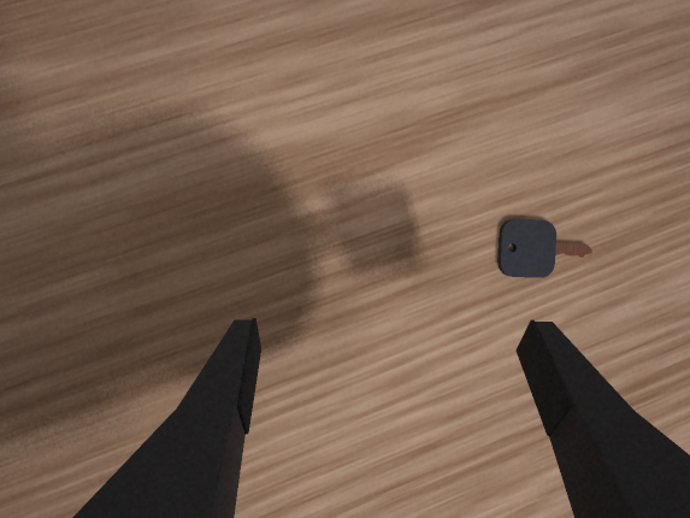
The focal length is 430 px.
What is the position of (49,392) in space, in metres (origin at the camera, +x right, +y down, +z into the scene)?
(-0.122, 0.055, 0.176)

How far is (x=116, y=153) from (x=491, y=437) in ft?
0.685

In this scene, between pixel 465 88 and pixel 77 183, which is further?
pixel 465 88

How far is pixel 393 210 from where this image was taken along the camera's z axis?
195 millimetres

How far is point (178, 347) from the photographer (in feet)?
0.600

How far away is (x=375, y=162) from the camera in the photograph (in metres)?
0.193

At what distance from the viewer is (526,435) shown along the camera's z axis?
0.677 feet

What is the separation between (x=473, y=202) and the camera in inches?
7.89

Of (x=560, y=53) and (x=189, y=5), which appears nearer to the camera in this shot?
(x=189, y=5)

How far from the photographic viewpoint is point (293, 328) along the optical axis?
0.190 metres

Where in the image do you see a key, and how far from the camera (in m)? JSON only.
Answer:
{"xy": [532, 248], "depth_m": 0.202}

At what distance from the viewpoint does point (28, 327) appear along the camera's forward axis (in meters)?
0.174

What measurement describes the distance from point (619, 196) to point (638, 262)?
3.3 cm

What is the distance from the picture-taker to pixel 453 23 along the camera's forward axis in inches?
7.77

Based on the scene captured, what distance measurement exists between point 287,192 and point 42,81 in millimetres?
106

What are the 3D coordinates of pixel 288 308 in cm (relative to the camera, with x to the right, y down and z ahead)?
(-2.5, 2.2, 18.9)

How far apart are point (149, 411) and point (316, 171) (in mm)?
125
